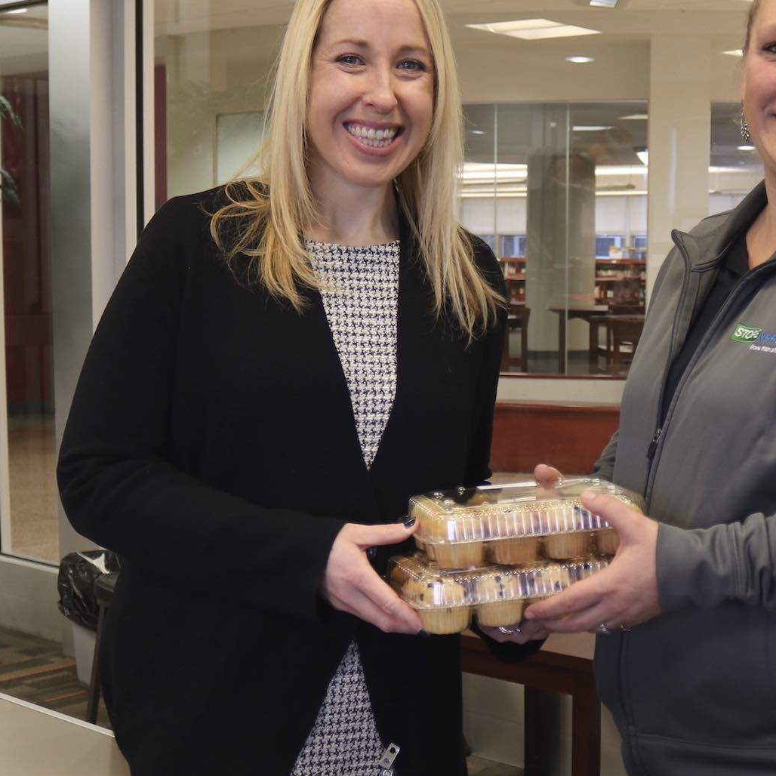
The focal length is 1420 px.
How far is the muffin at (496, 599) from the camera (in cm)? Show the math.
Endpoints: (498, 570), (498, 628)
Real size: about 6.3 cm
Size in the image = 628 - 570 = 58 px
Distance from the camera = focal length * real size / size in the image = 1420 * 6.3 / 58 = 154.2 cm
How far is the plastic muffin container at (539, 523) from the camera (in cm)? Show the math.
Endpoints: (415, 527), (642, 508)
Real size: about 25.5 cm
Size in the image = sqrt((642 - 415)^2 + (527 - 508)^2) = 228 px
Distance from the camera = focal length * real size / size in the image = 1420 * 25.5 / 228 = 158.8 cm
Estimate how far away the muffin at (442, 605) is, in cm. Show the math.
Endpoints: (449, 575), (449, 634)
Real size: about 6.3 cm
Size in the image = 634 - 575 = 59 px
Distance from the camera = focal length * real size / size in the image = 1420 * 6.3 / 59 = 151.6 cm
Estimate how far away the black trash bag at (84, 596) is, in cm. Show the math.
Endpoints: (92, 550), (92, 632)
Real size: about 26.5 cm
Size in the image = 632 - 550 = 82 px
Distance from the camera = focal length * real size / size in the image = 1420 * 26.5 / 82 = 458.9 cm
